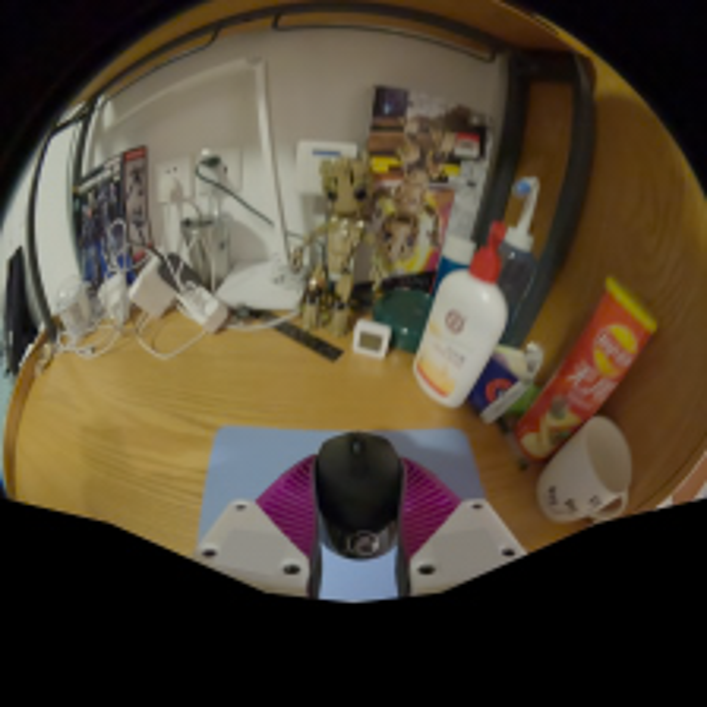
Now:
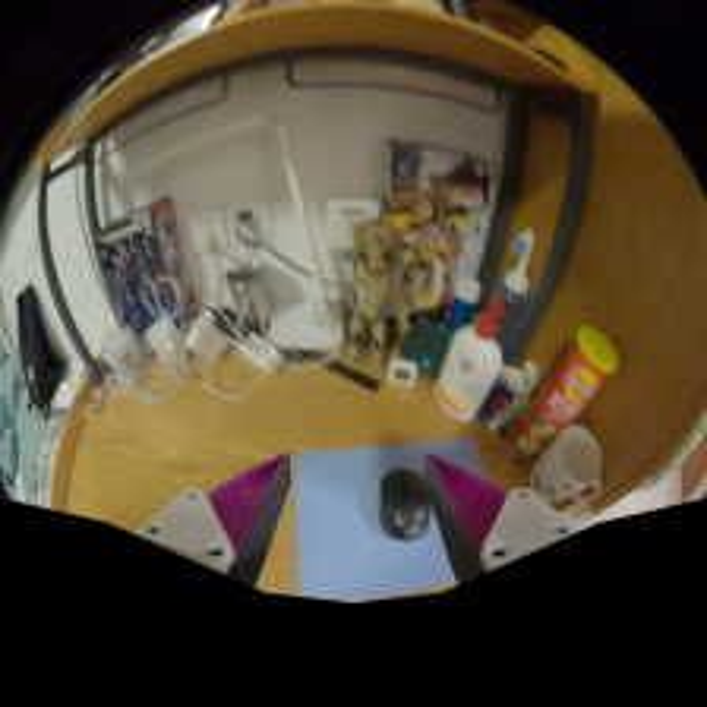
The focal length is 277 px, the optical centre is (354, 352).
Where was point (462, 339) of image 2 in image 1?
[451, 284]
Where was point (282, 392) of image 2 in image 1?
[218, 354]
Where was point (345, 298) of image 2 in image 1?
[308, 249]
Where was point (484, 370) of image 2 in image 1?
[481, 330]
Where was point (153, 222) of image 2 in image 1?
[121, 167]
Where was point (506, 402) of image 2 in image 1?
[506, 387]
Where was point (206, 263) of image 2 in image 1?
[169, 214]
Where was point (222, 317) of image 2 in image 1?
[165, 262]
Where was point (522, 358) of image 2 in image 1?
[523, 339]
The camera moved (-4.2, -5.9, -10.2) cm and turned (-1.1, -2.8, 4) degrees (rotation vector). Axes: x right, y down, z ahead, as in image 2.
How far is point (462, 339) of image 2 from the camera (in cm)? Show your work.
Same point in image 1: (451, 284)
Lens distortion: too large to triangulate
Depth ≈ 33.7 cm
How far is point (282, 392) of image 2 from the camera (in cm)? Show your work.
Same point in image 1: (218, 354)
Lens distortion: too large to triangulate
Depth ≈ 44.0 cm
